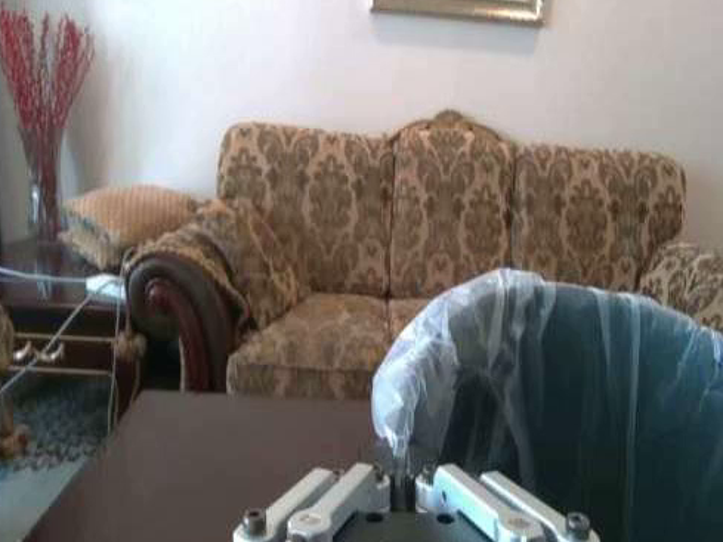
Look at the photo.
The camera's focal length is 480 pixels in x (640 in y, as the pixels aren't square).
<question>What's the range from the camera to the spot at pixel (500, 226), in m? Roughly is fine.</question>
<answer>2.04 m</answer>
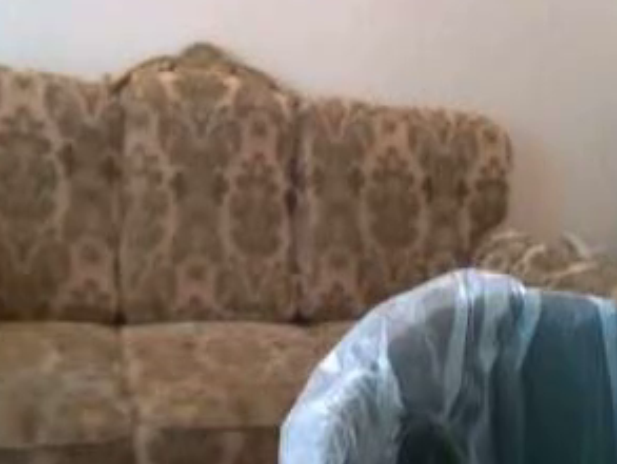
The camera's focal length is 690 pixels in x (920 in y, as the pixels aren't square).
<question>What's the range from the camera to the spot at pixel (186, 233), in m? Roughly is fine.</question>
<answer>1.96 m</answer>
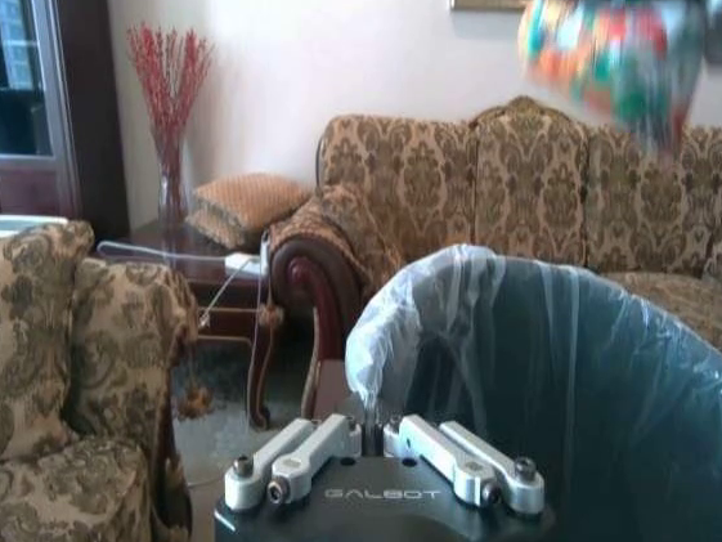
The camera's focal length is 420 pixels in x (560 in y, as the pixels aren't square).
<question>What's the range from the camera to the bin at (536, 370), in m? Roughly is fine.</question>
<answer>0.28 m</answer>
